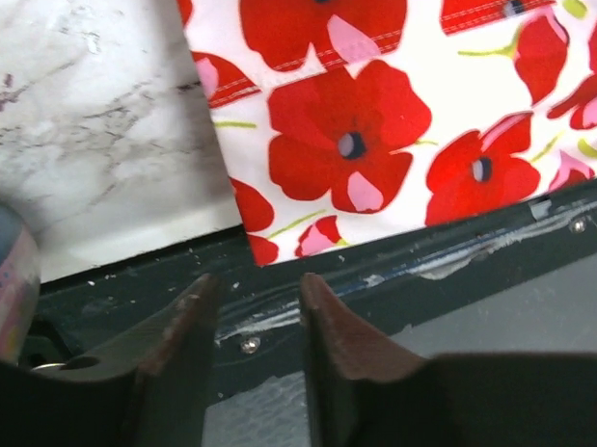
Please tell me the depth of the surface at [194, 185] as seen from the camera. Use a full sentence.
From where the picture was taken, the surface at [194, 185] is about 17.1 cm away.
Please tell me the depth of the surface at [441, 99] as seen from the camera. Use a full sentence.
From where the picture was taken, the surface at [441, 99] is about 15.3 cm away.
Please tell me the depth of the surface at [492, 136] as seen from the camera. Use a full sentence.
From where the picture was taken, the surface at [492, 136] is about 17.3 cm away.
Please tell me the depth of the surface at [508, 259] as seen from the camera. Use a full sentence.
From where the picture was taken, the surface at [508, 259] is about 29.2 cm away.
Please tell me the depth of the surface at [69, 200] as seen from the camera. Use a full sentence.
From where the picture was taken, the surface at [69, 200] is about 15.4 cm away.
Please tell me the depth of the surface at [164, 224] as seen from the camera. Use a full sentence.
From where the picture was taken, the surface at [164, 224] is about 17.6 cm away.
